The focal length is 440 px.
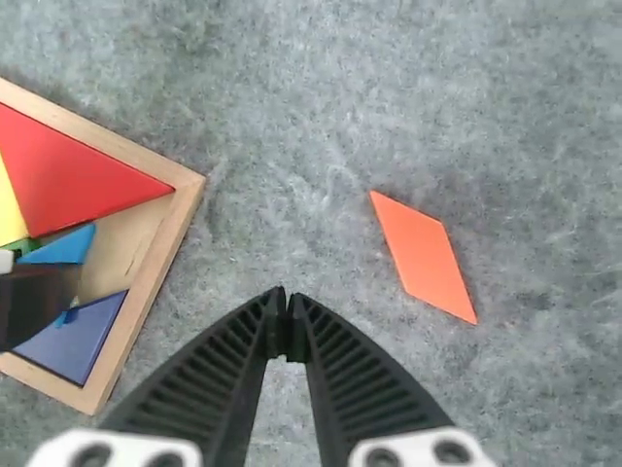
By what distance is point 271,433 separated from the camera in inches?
8.01

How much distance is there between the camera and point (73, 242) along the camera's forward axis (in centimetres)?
18.7

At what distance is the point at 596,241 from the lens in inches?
7.72

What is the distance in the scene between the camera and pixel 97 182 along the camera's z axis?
0.643 feet

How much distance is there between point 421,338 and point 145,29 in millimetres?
192

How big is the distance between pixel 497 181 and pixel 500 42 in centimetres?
6.3

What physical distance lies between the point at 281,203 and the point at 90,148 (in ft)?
0.29

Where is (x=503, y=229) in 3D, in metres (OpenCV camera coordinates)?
(0.082, -0.002, 0.198)

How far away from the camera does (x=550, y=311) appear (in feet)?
0.65

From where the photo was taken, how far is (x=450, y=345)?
201mm

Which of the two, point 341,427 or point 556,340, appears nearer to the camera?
point 341,427

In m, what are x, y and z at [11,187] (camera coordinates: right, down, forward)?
(-0.140, -0.021, 0.198)

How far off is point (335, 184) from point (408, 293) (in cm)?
5.9

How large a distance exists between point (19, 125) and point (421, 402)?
20.8cm

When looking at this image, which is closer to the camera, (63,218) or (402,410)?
(402,410)

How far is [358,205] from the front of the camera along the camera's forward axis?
0.656 feet

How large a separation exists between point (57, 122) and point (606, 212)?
0.816ft

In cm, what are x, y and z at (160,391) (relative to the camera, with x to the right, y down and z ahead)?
(-3.2, 3.1, 8.7)

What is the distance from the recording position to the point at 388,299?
202 mm

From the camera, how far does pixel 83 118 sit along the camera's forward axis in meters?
0.20

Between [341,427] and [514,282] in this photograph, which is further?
[514,282]
